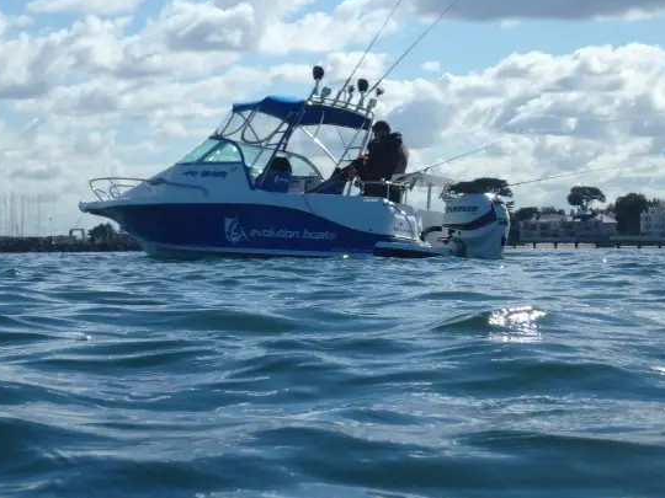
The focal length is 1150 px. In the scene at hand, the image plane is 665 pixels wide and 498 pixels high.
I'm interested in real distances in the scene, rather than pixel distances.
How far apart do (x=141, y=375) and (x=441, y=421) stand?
1.83 metres

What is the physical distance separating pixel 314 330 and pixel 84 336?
1.49 m

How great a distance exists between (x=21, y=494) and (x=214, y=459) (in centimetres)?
67

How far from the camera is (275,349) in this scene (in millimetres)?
6584

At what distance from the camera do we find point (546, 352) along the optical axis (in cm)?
620

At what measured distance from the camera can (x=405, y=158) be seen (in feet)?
72.6

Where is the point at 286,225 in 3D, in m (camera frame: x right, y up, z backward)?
(-0.83, 0.42, -20.68)

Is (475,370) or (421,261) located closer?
(475,370)

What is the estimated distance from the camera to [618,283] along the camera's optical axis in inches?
535

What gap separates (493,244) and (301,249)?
12.6 ft

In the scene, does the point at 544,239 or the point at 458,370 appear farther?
the point at 544,239

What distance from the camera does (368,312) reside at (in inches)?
346

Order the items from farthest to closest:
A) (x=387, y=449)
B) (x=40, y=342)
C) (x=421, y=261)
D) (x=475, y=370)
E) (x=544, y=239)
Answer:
(x=544, y=239), (x=421, y=261), (x=40, y=342), (x=475, y=370), (x=387, y=449)

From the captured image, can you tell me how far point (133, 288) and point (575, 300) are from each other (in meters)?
4.48

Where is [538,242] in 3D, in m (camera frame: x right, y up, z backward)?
(13.35, 0.40, -74.22)

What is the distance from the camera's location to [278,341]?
6.99 meters

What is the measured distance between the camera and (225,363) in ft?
20.0

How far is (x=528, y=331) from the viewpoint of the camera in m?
7.16

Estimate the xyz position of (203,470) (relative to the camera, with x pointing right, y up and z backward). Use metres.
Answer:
(-0.41, -0.71, -3.69)

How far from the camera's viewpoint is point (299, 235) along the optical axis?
814 inches

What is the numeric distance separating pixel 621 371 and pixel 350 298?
4832 millimetres

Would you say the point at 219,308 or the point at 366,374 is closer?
the point at 366,374

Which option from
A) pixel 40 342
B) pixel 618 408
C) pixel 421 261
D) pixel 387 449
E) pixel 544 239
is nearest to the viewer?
pixel 387 449
